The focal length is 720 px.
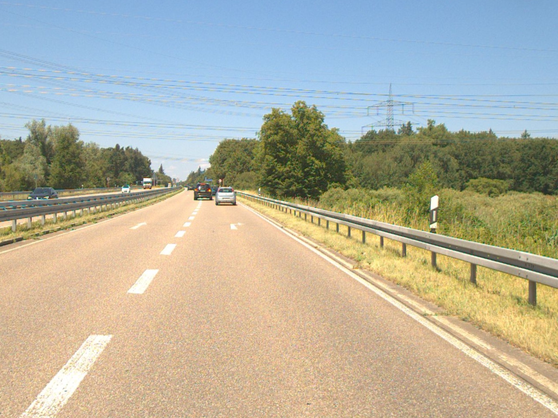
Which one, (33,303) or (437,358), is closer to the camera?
(437,358)

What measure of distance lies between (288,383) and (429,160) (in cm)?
3673

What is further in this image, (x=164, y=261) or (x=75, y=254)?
(x=75, y=254)

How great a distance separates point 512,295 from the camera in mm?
9482

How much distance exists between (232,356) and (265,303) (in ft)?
9.67

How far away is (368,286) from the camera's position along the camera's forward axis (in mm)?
11313

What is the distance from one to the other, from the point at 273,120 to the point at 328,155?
7131 mm

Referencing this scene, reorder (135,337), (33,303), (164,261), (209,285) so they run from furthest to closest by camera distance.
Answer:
1. (164,261)
2. (209,285)
3. (33,303)
4. (135,337)

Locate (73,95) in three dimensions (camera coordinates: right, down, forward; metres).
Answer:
(-18.31, -9.62, 62.75)

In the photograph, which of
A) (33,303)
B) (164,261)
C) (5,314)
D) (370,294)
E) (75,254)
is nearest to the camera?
(5,314)

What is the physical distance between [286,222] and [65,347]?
23.4 metres

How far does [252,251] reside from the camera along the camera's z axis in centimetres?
1708

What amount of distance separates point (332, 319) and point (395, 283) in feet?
11.3

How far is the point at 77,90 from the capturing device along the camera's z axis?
60.1m

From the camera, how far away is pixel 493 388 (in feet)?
18.5

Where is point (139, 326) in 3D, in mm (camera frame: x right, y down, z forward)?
(-1544, 1236, 7897)

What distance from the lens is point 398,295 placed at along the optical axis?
10409 mm

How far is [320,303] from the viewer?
9.63 meters

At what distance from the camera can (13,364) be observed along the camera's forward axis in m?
6.13

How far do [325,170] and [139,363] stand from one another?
72883 millimetres

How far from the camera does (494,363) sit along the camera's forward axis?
21.3 feet

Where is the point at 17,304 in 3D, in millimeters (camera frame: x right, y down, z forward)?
(-3385, 1185, 9157)

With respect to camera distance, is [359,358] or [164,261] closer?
[359,358]
